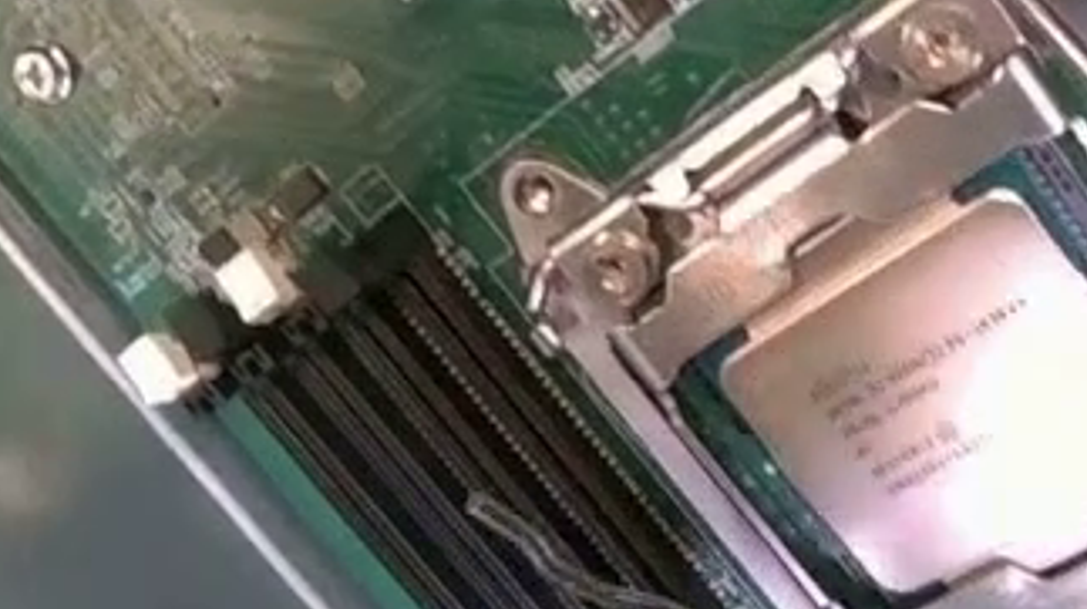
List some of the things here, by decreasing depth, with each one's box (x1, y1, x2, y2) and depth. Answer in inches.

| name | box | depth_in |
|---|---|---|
| metal screw | [10, 44, 77, 104] | 7.0 |
| metal screw | [589, 229, 656, 303] | 6.4 |
| metal screw | [899, 10, 983, 77] | 5.6 |

